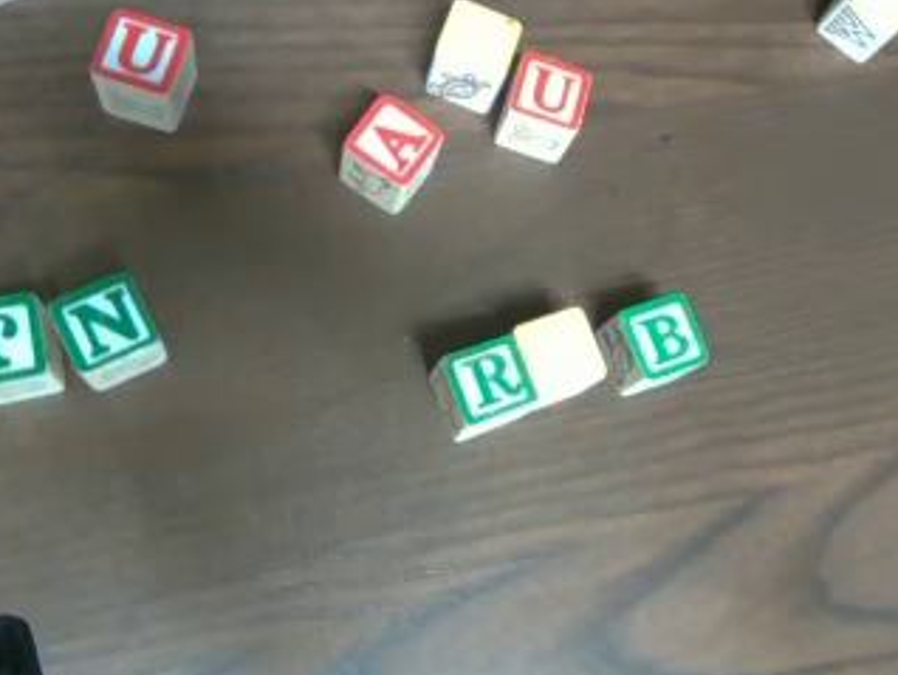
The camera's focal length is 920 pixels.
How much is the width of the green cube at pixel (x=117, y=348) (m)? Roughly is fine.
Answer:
0.03
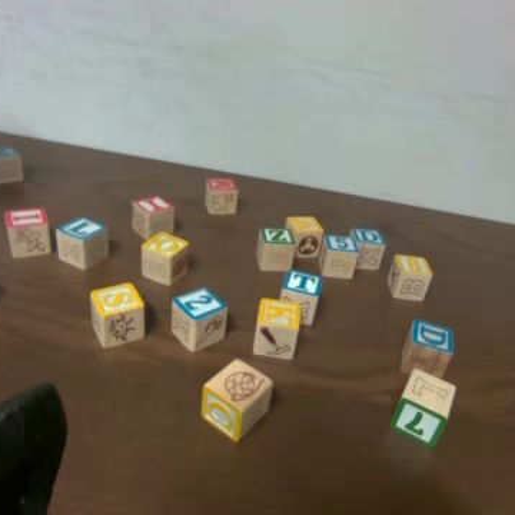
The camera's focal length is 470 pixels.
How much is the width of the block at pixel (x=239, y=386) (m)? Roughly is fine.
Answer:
0.04
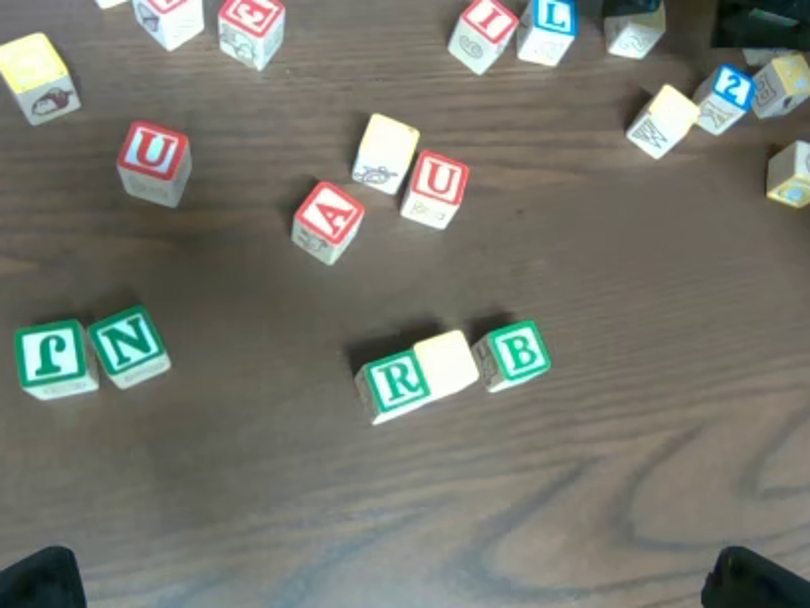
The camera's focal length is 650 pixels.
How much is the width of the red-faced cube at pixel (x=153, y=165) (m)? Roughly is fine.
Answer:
0.04
